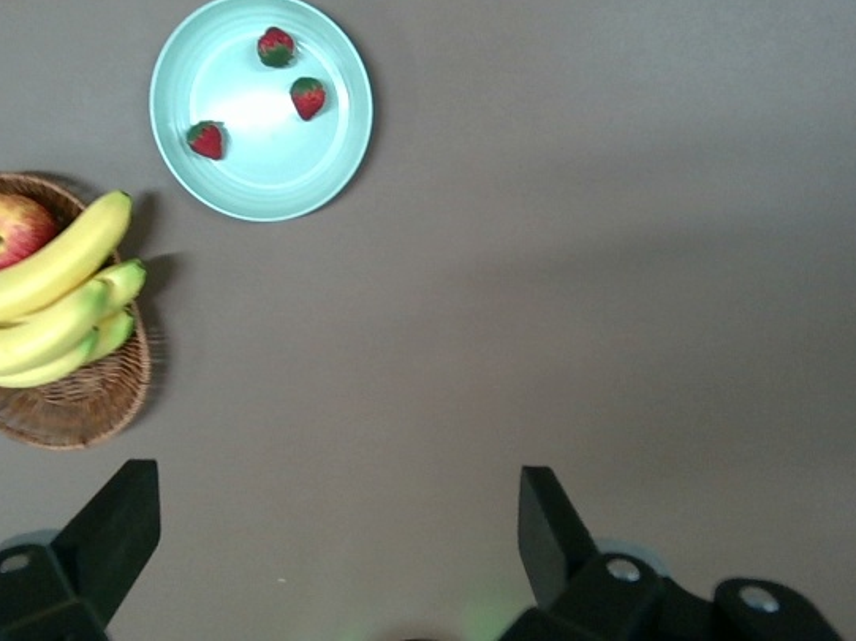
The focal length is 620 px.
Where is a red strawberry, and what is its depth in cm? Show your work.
Pixel: (307, 94)
Endpoints: (300, 78), (317, 113)
Size in the image = √((317 - 300)² + (113 - 78)²) = 39 px
Physical size ≈ 3.4 cm
Distance = focal length × physical size / size in the image = 620 × 3.4 / 39 = 54.1 cm
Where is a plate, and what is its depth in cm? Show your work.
Pixel: (284, 165)
Endpoints: (151, 106), (372, 106)
Size in the image = 372 - 151 = 221 px
Physical size ≈ 19.7 cm
Distance = focal length × physical size / size in the image = 620 × 19.7 / 221 = 55.3 cm
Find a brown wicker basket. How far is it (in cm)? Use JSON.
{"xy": [86, 407], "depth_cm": 62.1}
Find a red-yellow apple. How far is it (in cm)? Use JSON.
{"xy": [2, 228], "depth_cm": 52.4}
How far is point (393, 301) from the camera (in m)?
0.60
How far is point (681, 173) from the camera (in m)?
0.57
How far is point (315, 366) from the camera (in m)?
0.62
